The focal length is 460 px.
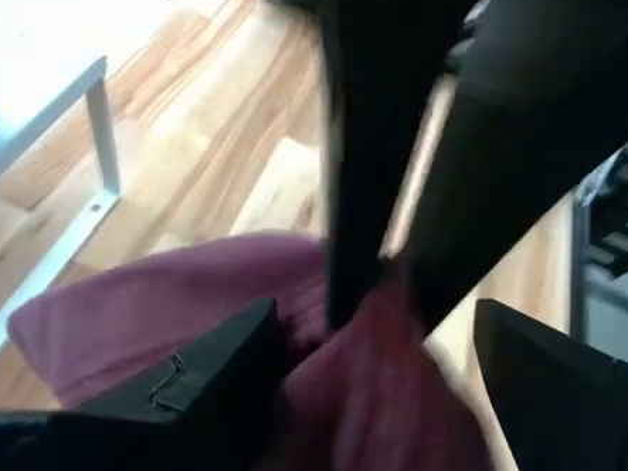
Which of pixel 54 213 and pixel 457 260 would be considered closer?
pixel 457 260

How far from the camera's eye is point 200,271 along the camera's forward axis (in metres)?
0.132

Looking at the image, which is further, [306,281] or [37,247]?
[37,247]

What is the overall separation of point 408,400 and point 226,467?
3.3cm

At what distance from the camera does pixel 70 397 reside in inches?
5.18

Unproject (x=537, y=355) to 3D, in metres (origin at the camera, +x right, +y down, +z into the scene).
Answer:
(0.037, 0.020, 0.074)

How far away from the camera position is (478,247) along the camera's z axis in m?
0.081

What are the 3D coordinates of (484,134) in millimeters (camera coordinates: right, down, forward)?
(29, -17, 78)

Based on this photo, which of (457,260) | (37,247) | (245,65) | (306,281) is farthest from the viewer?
(245,65)

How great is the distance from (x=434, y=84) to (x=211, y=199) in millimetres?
340

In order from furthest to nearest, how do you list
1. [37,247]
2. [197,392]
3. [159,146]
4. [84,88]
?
1. [159,146]
2. [37,247]
3. [84,88]
4. [197,392]

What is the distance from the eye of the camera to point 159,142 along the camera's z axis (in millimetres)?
405

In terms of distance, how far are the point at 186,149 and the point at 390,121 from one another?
36.5cm

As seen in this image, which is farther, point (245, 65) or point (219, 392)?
point (245, 65)

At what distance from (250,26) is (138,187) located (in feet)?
0.801

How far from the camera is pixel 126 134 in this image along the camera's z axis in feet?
1.312

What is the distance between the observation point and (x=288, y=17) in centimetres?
53.4

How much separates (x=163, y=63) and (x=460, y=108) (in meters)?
0.427

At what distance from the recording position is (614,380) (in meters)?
0.063

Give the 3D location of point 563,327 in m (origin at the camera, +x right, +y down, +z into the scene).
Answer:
(0.234, 0.086, 0.418)

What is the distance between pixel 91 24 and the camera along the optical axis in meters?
0.449

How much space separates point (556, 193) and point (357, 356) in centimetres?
4.5

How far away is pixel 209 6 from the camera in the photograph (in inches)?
19.97
